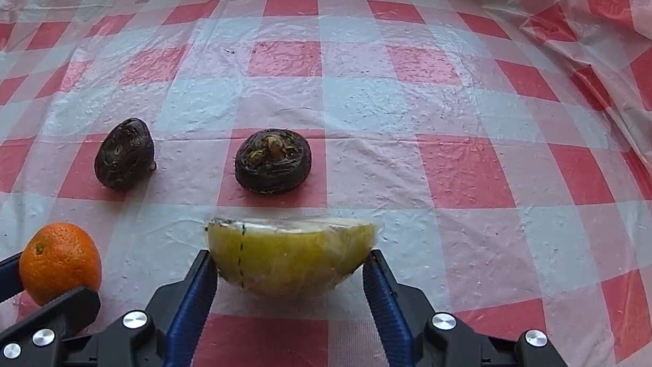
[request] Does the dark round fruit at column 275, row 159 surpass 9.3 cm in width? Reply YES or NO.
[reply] NO
